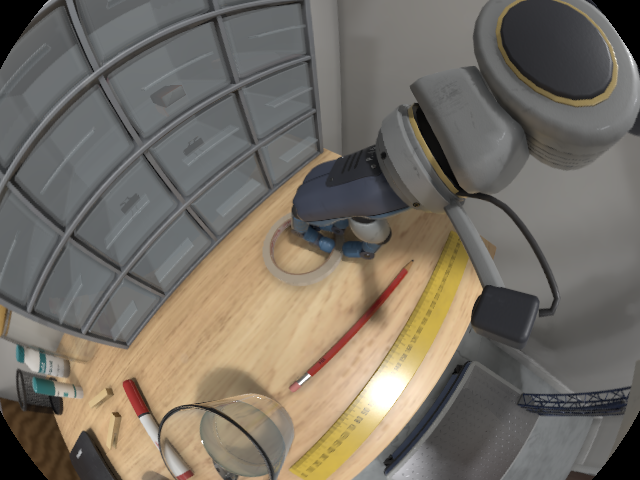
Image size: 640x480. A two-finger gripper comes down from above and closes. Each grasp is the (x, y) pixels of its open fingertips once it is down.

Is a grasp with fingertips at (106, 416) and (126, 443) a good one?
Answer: Yes

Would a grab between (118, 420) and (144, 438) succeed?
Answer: No

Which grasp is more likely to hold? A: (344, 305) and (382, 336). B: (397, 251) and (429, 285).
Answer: A

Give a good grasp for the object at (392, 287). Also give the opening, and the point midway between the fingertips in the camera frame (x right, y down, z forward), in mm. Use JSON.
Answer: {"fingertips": [[347, 314], [371, 335]], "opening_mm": 31, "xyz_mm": [36, 78, 189]}

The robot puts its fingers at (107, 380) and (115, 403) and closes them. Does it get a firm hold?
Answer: Yes

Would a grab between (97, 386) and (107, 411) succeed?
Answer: Yes

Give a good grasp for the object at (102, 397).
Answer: [[99, 389], [106, 409]]

